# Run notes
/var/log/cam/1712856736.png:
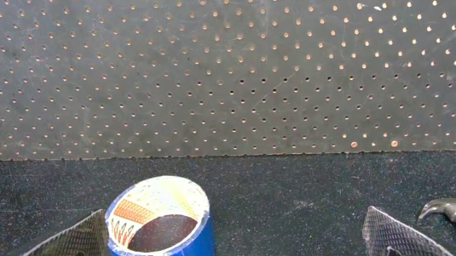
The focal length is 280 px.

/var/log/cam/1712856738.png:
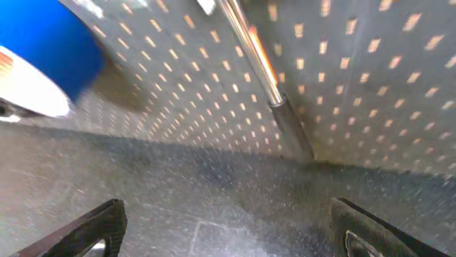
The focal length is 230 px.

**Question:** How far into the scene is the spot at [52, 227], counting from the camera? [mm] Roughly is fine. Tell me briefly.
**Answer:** I'd estimate 362 millimeters.

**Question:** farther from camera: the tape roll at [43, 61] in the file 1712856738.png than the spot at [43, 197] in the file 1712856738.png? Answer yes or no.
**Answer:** no

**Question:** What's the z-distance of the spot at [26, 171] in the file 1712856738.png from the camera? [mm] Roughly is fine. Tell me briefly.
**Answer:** Its depth is about 444 millimeters.

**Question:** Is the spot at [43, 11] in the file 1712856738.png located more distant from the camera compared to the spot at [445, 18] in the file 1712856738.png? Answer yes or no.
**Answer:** yes

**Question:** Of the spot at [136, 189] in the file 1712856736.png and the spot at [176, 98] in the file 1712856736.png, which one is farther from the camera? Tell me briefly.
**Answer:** The spot at [176, 98] in the file 1712856736.png, it's more distant.

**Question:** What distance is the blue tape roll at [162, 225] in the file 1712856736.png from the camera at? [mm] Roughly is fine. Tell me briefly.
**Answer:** Estimated at 286 millimeters.

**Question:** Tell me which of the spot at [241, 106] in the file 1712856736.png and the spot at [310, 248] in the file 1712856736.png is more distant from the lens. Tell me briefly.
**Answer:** The spot at [241, 106] in the file 1712856736.png is deeper.

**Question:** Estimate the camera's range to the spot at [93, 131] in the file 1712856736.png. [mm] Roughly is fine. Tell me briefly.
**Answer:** It's roughly 382 millimeters from the lens.

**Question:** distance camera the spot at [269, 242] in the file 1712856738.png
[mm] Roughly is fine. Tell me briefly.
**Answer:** Its depth is about 250 millimeters.

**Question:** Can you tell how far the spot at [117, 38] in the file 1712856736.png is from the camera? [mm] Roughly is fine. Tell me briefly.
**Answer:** 323 millimeters.

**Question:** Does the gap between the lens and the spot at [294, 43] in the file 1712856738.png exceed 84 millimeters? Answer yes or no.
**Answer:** yes

